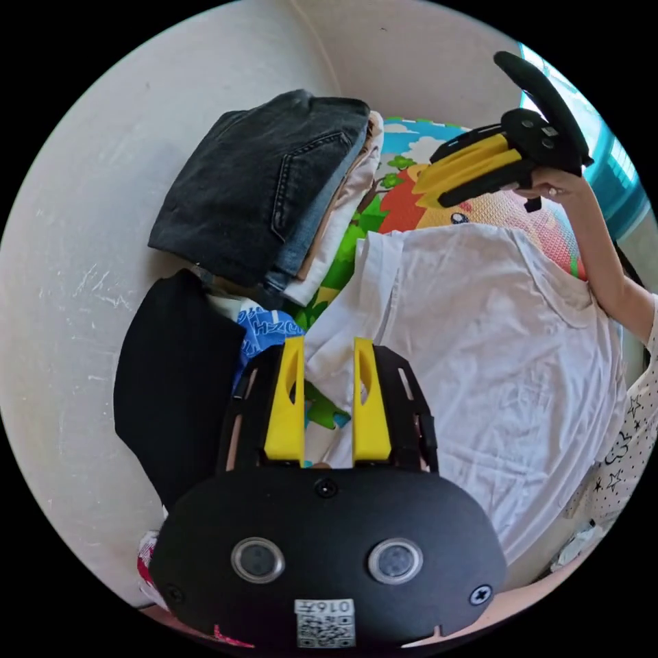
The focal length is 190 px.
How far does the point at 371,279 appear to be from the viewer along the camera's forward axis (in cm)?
26.9

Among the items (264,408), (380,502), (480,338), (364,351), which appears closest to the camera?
(380,502)

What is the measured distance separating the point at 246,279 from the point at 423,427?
21.1 centimetres

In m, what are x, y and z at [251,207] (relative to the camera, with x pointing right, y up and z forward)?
(-0.088, 0.145, 0.180)

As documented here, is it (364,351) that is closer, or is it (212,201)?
(364,351)

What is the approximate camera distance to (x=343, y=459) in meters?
0.25

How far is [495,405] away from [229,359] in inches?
13.58

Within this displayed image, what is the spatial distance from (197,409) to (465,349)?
0.35 meters

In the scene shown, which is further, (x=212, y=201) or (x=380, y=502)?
(x=212, y=201)

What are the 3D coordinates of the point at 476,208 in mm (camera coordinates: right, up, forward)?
(256, 224, 236)

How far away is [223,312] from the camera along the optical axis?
20.2 cm

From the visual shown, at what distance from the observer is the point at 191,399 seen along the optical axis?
0.19m

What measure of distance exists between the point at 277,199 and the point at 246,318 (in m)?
0.14

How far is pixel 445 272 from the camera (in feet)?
0.80

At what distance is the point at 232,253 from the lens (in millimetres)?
181

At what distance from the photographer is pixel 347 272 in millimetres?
304

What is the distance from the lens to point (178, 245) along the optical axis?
0.627 ft

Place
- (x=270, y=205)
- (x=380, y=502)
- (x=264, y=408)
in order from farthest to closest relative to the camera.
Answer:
(x=270, y=205), (x=264, y=408), (x=380, y=502)

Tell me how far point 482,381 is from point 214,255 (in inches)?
14.45

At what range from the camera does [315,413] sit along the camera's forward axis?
0.29 meters

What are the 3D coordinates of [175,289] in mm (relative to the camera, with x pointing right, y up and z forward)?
(-192, 58, 191)

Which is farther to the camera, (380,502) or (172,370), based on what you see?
(172,370)

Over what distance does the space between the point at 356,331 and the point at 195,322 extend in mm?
202
